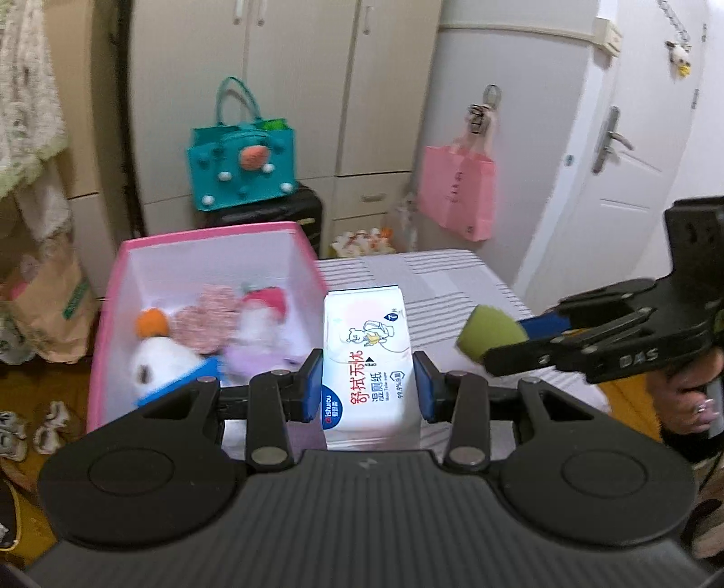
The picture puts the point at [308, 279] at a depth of 349 millimeters.
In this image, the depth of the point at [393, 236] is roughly 1429 millimeters.
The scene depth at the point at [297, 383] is 110 millimeters.
